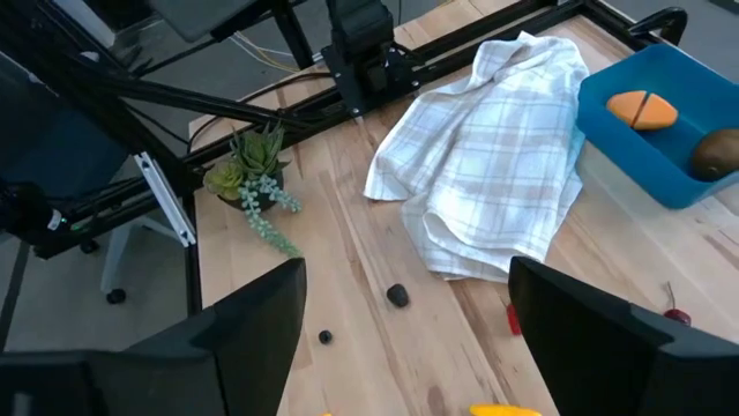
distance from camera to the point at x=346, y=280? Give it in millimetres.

479 millimetres

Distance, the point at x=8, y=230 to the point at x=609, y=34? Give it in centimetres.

99.3 centimetres

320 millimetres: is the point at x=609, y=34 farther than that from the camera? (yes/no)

yes

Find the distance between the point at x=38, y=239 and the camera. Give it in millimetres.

610 millimetres

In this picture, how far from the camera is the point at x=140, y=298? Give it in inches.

64.0 inches

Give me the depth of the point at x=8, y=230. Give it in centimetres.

58.1 centimetres

